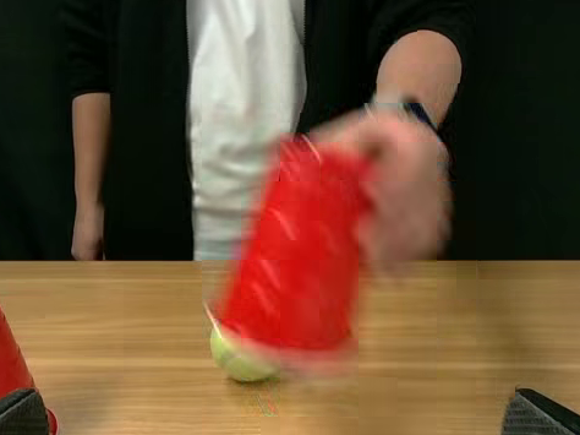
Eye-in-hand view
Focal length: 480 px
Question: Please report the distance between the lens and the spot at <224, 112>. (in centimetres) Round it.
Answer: 63 centimetres

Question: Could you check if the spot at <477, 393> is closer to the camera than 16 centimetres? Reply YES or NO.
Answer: NO

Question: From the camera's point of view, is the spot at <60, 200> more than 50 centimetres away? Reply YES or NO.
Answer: YES

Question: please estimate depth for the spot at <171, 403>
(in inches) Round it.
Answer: 15 inches

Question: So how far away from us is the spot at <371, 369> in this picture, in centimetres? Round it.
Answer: 42 centimetres

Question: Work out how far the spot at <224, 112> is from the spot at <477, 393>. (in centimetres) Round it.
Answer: 45 centimetres

